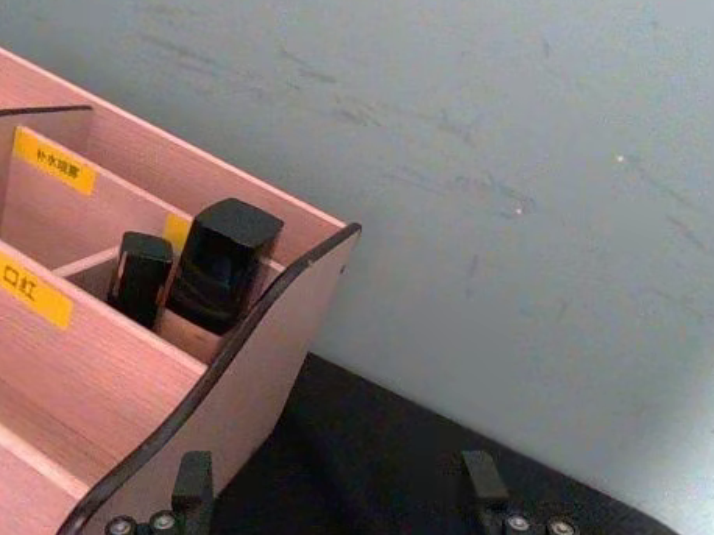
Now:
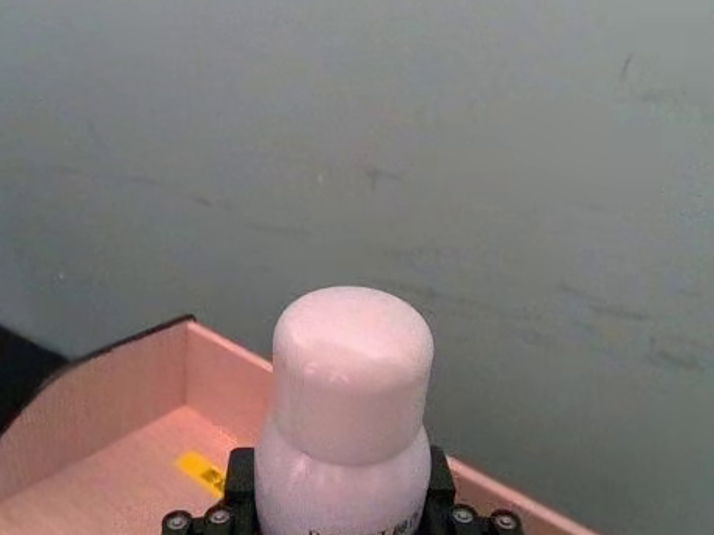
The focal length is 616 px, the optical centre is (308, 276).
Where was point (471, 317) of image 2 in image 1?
[213, 74]
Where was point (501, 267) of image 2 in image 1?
[240, 31]
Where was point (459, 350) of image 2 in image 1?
[200, 103]
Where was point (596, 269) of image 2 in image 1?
[306, 38]
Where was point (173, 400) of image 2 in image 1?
out of view
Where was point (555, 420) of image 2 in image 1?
[266, 166]
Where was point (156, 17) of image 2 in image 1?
out of view
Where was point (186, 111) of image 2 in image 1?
out of view
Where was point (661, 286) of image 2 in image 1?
[347, 56]
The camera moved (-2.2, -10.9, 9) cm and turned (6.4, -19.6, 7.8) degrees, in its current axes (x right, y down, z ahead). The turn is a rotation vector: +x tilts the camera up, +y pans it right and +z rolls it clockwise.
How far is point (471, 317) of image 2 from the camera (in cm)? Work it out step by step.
Match in image 1: (213, 74)
Lens distortion: small
Without the rotation = (213, 74) rotated by (-6.4, 19.6, -7.8) degrees = (404, 148)
Parallax in y = 148 − 317 = -169 px
Pixels from centre = 148 − 276 = -128 px
Depth = (focal length × move down − pixels from centre × move ahead) / parallax = (616 × (-10.9) − (-128) × 9) / (-169) = (-6714.4 − (-1152)) / (-169) = -5562.4 / (-169) = 32.9 cm
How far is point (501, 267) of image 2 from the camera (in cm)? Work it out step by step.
Match in image 1: (240, 31)
Lens distortion: small
Without the rotation = (240, 31) rotated by (-6.4, 19.6, -7.8) degrees = (424, 102)
Parallax in y = 102 − 267 = -165 px
Pixels from centre = 102 − 276 = -174 px
Depth = (focal length × move down − pixels from centre × move ahead) / parallax = (616 × (-10.9) − (-174) × 9) / (-165) = (-6714.4 − (-1566)) / (-165) = -5148.4 / (-165) = 31.2 cm
